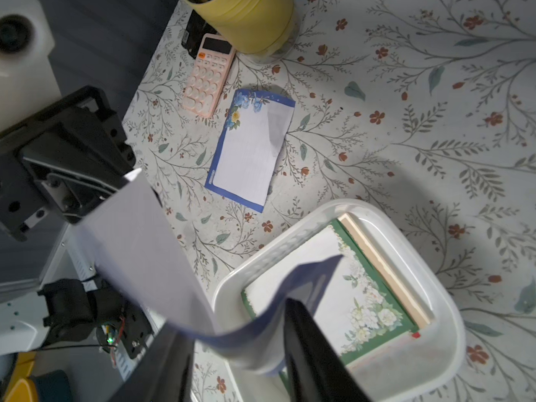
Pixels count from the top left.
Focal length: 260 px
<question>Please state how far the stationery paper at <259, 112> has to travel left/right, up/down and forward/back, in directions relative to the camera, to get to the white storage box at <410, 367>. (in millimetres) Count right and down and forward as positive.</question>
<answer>[+136, +261, -151]</answer>
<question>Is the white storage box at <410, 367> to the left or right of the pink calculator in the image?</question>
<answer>right</answer>
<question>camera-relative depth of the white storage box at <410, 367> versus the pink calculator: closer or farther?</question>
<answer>closer</answer>
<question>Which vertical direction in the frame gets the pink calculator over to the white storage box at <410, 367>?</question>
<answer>down</answer>
